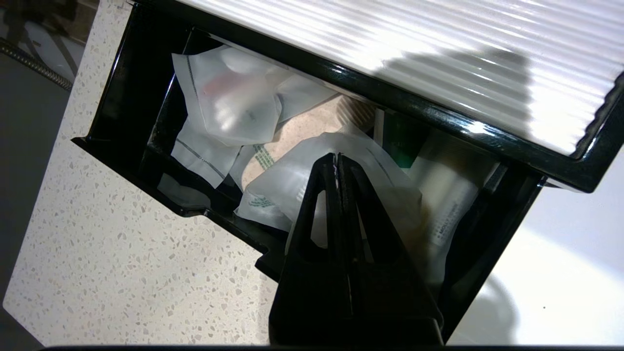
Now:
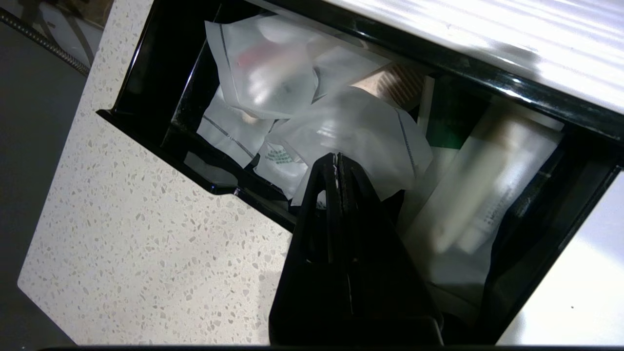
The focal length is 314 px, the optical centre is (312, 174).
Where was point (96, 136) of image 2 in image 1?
[77, 158]
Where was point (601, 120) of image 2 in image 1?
[516, 147]
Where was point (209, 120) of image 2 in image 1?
[182, 142]
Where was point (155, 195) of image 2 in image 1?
[135, 215]
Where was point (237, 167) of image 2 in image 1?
[209, 188]
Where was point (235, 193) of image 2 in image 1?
[205, 214]
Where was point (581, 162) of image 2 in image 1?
[516, 179]
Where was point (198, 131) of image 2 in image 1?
[172, 154]
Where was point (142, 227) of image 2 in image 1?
[124, 246]
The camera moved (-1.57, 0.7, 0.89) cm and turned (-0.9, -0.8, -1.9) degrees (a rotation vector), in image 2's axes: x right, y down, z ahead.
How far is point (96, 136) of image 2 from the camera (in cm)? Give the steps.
Same point in image 1: (77, 158)
Lens distortion: small
With the camera's turn undone = (77, 158) rotated by (0.9, 0.8, 1.9) degrees = (84, 146)
Parallax in x = 84 − 96 = -12 px
Pixels from centre = 84 − 312 = -228 px
Depth = (focal length × move right − pixels from centre × move ahead) ÷ parallax = (314 × (-1.57) − (-228) × 0.89) ÷ (-12) = (-492.98 − (-202.92)) ÷ (-12) = -290.06 ÷ (-12) = 24.2 cm
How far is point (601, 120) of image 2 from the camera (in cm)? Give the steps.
Same point in image 1: (516, 147)
Lens distortion: small
With the camera's turn undone = (516, 147) rotated by (0.9, 0.8, 1.9) degrees = (523, 149)
Parallax in x = 523 − 601 = -78 px
Pixels from centre = 523 − 312 = 211 px
Depth = (focal length × move right − pixels from centre × move ahead) ÷ parallax = (314 × (-1.57) − 211 × 0.89) ÷ (-78) = (-492.98 − 187.79) ÷ (-78) = -680.77 ÷ (-78) = 8.7 cm
